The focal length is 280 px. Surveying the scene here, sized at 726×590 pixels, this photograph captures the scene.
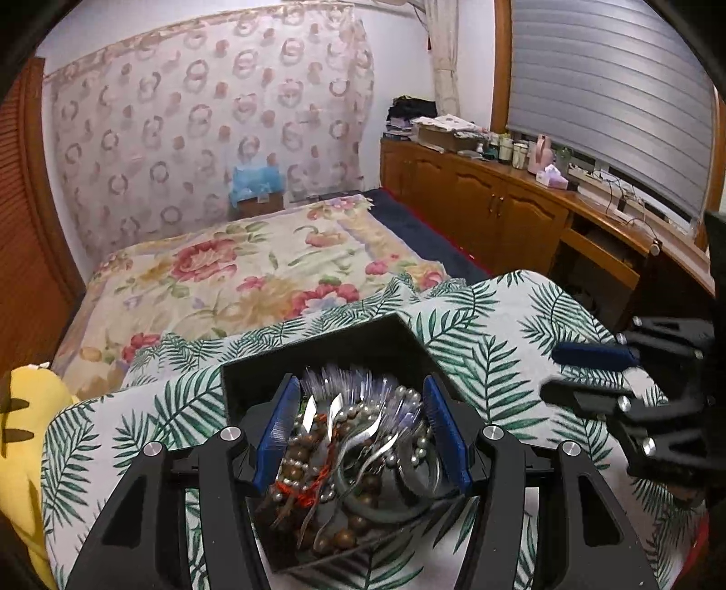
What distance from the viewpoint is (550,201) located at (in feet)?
3.171

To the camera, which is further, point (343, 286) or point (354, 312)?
point (343, 286)

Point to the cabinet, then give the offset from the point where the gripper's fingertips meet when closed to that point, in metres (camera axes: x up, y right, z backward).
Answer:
(490, 199), offset (0.599, 0.663, -1.131)

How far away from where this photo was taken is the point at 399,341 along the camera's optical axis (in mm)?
195

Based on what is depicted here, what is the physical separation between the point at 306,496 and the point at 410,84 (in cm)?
242.2

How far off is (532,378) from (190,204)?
2006 millimetres

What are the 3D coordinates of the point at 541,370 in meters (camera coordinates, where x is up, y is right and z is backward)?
(-0.059, 0.171, -0.225)

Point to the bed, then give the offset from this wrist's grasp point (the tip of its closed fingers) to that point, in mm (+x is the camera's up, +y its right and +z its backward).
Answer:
[254,272], offset (152, -342, -705)

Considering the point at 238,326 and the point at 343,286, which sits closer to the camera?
the point at 238,326

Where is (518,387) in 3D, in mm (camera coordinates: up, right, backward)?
(-69, 137, -212)

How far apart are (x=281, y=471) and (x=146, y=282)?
0.984 m

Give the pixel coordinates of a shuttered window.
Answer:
(608,91)

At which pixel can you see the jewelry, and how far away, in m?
[358,449], 0.158 m

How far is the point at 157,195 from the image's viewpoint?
4.448 ft

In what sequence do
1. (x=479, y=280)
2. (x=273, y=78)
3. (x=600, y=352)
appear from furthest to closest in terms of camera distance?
(x=273, y=78) > (x=479, y=280) > (x=600, y=352)

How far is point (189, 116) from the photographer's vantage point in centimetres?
117.3

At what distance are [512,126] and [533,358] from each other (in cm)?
186.1

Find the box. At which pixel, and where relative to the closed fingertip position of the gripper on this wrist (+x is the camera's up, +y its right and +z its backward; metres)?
(317,349), offset (0.008, -0.030, -0.051)

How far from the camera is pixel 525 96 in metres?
1.145

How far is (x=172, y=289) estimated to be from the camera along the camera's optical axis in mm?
760

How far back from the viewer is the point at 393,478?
15.1cm

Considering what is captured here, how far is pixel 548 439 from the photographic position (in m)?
0.172
